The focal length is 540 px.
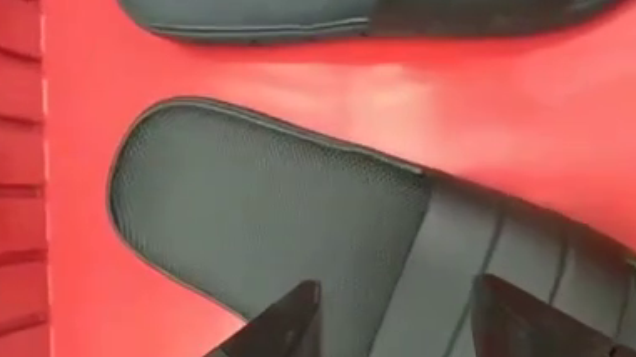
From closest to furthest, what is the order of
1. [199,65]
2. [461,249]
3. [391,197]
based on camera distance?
[461,249] → [391,197] → [199,65]

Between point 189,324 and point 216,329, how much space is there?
1.4 centimetres

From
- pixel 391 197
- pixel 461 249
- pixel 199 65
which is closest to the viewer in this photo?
pixel 461 249

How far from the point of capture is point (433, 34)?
20.1 cm

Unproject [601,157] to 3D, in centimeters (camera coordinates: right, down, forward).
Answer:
(11.1, -0.8, 20.5)

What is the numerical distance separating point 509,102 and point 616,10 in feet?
0.17

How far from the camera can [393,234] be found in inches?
7.78

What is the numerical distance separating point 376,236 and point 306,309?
11.5cm

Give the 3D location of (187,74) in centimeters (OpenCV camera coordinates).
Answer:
(-6.0, -4.8, 26.0)

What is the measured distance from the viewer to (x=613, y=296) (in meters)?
0.16

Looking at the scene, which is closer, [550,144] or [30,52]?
[550,144]

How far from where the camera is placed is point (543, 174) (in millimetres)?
212

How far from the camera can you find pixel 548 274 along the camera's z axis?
0.16 metres

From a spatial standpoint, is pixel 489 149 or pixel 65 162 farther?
pixel 65 162

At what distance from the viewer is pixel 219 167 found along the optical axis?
0.720 feet

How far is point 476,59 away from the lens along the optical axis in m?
0.22

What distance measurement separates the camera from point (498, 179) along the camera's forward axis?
21.7 cm

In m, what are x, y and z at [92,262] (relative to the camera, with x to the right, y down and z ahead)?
(-0.111, 0.042, 0.273)

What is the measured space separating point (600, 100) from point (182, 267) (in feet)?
0.59

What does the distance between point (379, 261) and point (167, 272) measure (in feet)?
0.30

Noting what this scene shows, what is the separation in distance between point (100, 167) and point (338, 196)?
133 millimetres

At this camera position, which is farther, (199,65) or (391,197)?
(199,65)

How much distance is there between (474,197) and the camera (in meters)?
0.17
